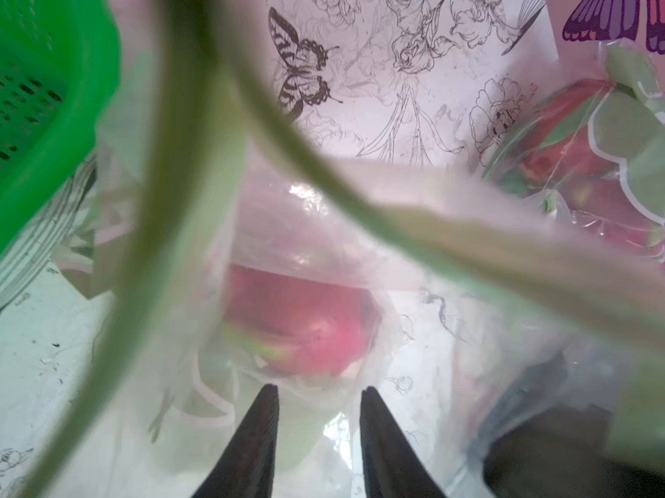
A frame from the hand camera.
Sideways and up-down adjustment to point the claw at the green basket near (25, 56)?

Just 7.2 inches to the left and 4.2 inches up.

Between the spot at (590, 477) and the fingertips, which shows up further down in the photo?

In the photo, the spot at (590, 477) appears further down.

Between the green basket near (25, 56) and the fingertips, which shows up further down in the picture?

In the picture, the fingertips appear further down.

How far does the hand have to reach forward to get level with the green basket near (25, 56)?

Roughly 5.6 inches.

